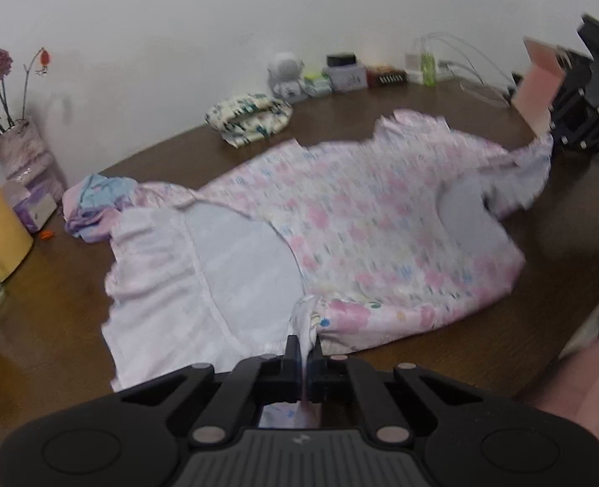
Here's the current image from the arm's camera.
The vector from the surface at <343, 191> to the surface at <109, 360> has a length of 0.301 m.
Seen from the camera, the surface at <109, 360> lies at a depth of 0.235 m.
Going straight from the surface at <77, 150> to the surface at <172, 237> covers 0.580 m.
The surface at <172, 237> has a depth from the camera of 0.338 m.
